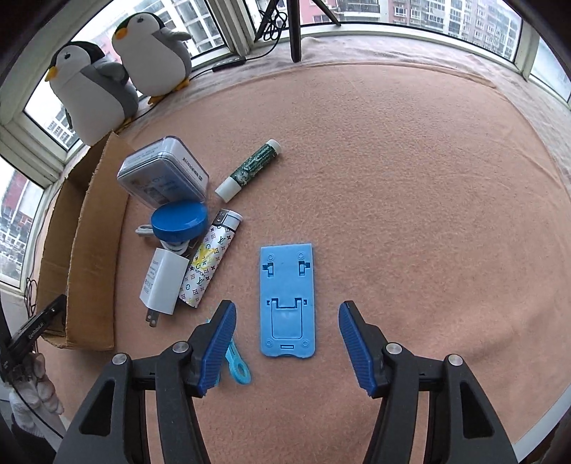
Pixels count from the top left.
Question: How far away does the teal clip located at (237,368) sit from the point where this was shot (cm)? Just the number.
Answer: 12.7

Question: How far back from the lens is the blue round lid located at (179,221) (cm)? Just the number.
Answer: 15.9

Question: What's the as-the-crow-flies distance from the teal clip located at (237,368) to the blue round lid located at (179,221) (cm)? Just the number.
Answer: 11.7

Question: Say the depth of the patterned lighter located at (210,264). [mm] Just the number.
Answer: 160

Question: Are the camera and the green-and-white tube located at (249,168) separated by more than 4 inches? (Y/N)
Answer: Y

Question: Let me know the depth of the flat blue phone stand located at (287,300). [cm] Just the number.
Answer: 14.4

